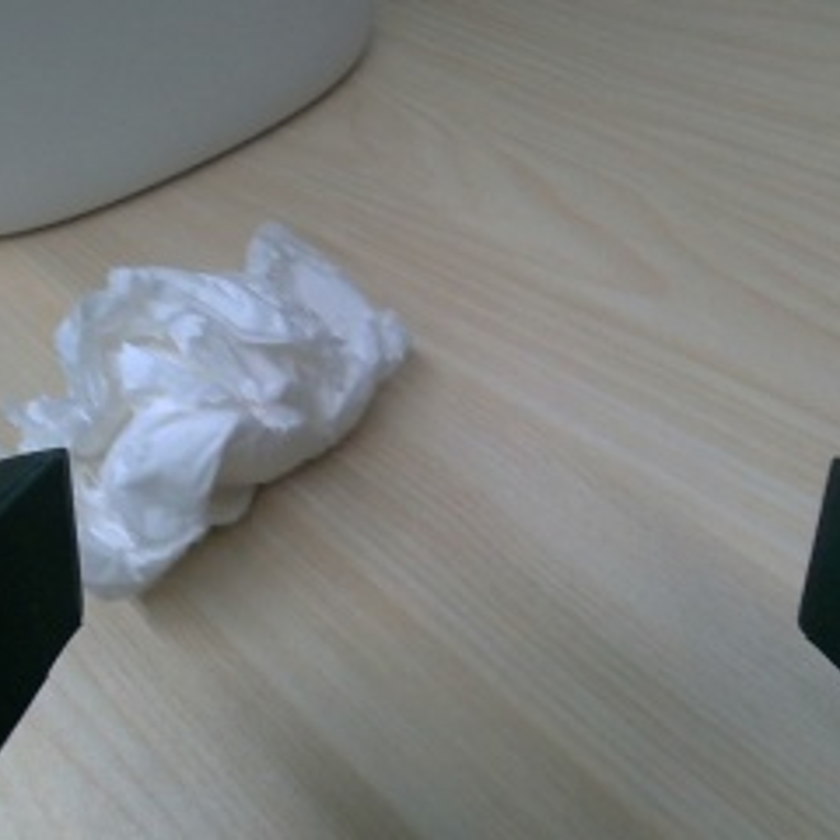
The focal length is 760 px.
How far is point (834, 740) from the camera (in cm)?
12.8
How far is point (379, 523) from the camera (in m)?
0.160
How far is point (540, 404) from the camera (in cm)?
17.2
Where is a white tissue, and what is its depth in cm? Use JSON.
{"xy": [225, 365], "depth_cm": 14.0}
